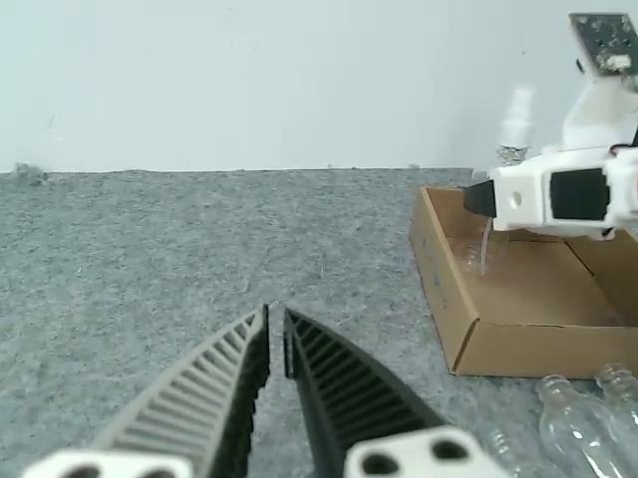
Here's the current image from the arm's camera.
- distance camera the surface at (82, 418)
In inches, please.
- Roughly 10.1 in
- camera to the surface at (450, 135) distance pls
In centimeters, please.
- Roughly 51.9 cm
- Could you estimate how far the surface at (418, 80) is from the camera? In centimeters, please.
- Roughly 47.4 cm
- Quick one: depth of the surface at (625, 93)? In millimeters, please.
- Roughly 239 mm
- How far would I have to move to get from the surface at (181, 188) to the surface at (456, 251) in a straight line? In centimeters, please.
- Roughly 27.8 cm
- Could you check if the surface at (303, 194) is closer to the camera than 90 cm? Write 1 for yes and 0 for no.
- 1
